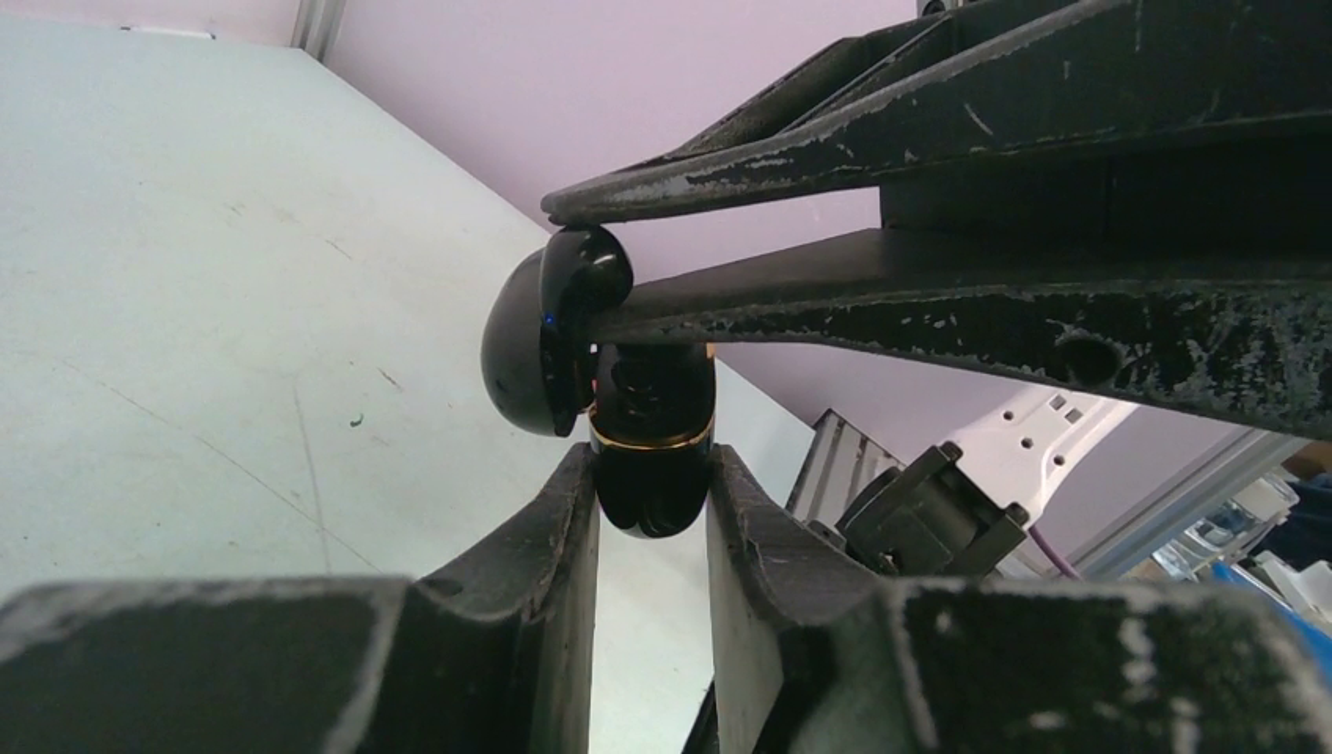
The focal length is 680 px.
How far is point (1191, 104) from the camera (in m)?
0.078
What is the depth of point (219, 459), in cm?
32.7
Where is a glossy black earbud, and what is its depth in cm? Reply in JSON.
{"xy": [570, 281], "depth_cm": 10.6}
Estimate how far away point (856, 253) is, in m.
0.115
